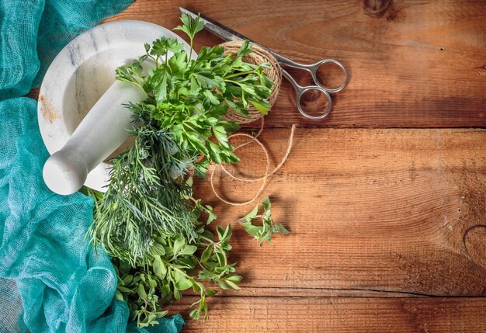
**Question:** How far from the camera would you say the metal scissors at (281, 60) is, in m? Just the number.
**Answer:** 0.877

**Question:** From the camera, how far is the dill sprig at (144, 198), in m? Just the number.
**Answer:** 0.747

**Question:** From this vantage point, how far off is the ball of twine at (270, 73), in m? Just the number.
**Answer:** 0.819

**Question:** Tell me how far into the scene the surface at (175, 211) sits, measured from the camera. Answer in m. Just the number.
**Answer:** 0.778

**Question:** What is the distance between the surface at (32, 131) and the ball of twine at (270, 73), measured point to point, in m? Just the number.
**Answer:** 0.233

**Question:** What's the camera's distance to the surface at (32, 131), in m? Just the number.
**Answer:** 0.829

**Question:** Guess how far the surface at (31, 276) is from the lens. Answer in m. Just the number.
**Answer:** 0.806

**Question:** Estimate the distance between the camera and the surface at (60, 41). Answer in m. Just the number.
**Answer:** 0.843

